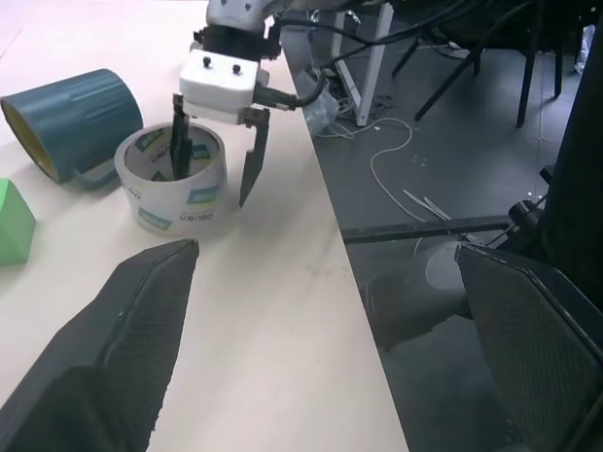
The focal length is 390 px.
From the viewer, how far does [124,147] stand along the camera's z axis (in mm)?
327

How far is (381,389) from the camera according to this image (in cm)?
26.5

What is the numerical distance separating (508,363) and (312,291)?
24.0 cm

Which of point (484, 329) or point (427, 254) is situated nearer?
point (484, 329)

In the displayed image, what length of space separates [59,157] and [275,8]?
22.4cm

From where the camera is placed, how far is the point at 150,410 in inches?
2.79

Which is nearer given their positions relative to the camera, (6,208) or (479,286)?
(479,286)

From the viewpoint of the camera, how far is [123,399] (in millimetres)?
62

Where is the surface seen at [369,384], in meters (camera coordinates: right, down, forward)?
(0.047, 0.112, 0.267)

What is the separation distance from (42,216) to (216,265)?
0.574ft

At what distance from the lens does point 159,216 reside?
1.060ft

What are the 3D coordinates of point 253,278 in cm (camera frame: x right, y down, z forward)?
(-4.0, 4.4, 31.8)

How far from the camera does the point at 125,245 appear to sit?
334mm

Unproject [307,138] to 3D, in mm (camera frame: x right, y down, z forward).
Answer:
(7, -102, 446)

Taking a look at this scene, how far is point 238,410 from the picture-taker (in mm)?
250

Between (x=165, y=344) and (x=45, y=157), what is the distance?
0.370 metres

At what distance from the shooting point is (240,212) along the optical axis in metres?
0.365

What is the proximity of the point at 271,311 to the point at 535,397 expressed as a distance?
0.242m

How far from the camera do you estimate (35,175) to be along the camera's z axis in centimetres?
38.6

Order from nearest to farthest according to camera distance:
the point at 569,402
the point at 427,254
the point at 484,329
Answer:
the point at 569,402
the point at 484,329
the point at 427,254

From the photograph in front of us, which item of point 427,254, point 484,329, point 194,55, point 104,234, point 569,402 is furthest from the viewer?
point 427,254

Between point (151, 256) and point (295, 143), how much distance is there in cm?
37.2

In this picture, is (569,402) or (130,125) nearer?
(569,402)
